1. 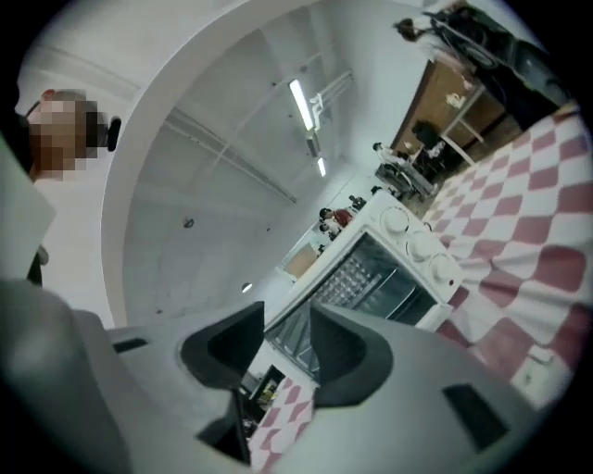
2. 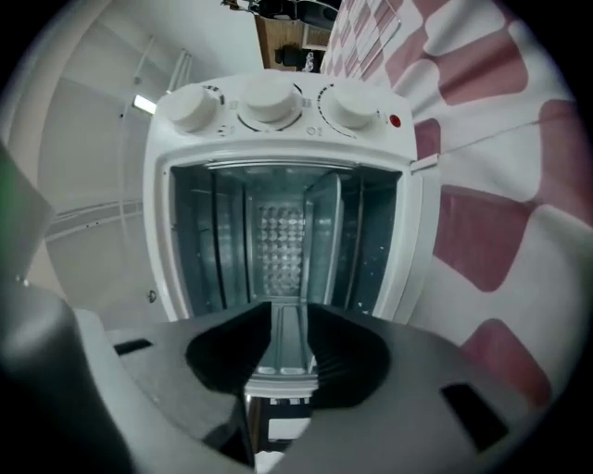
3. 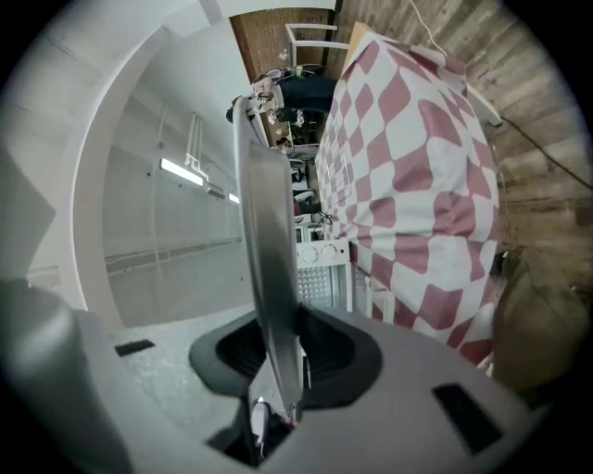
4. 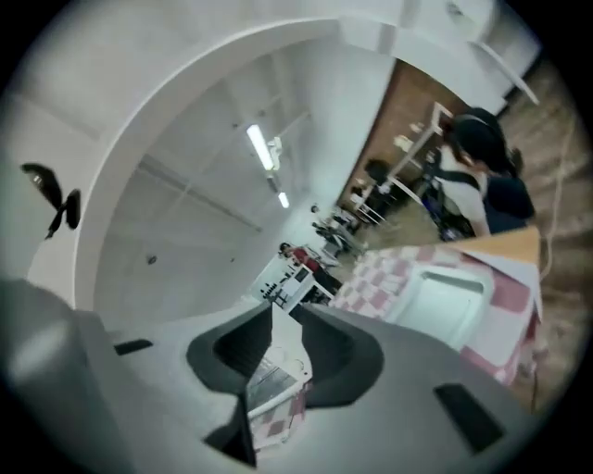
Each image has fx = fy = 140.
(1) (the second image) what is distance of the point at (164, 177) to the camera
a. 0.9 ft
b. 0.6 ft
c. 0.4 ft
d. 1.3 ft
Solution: c.
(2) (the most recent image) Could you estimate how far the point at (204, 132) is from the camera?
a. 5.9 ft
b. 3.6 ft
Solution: a.
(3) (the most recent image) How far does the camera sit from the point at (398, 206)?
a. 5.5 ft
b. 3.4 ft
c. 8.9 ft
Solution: c.
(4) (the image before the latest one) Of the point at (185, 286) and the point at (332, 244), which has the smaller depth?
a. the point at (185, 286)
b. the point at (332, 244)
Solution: b.
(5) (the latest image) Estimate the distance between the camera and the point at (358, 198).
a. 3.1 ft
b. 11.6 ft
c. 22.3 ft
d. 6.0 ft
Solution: b.
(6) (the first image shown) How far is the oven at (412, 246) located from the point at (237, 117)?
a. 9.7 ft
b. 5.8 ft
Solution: a.
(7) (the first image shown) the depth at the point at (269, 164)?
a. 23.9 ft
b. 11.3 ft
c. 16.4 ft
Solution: b.
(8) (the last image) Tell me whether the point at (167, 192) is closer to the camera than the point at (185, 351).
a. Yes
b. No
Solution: b.
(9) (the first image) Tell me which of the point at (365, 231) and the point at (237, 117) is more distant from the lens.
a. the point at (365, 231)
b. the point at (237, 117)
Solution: b.
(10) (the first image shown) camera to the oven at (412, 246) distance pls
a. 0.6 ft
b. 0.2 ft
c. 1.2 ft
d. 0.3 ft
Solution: a.
